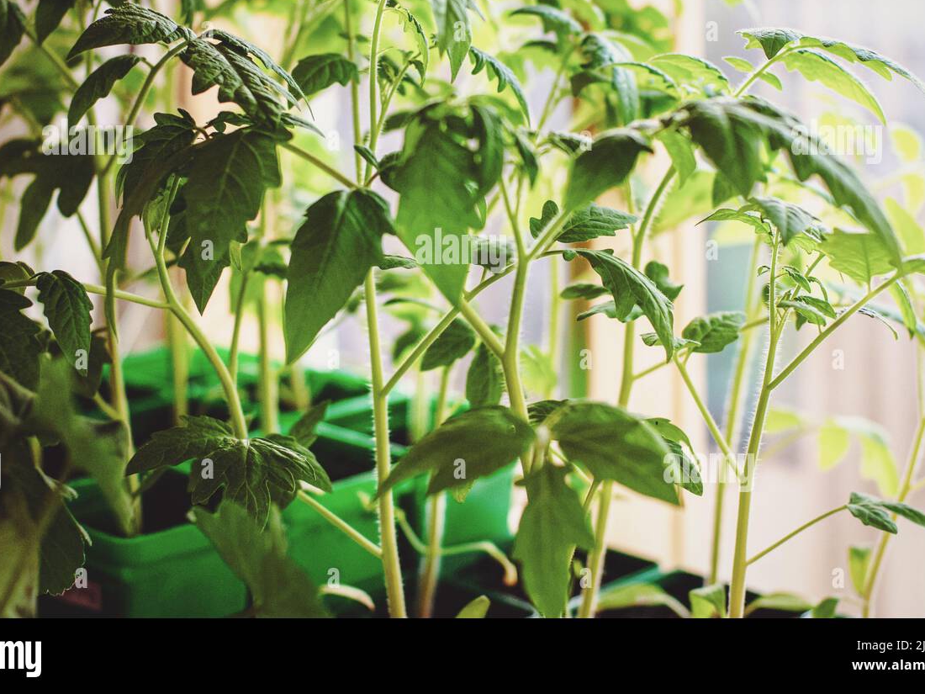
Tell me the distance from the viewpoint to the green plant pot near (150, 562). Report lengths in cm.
Somewhere near 64.0 cm.

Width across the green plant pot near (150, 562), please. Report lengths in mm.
Just about 85 mm.

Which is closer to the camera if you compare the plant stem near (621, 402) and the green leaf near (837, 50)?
The green leaf sits closer.

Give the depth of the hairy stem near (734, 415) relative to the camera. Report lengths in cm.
That's 68.4 cm.

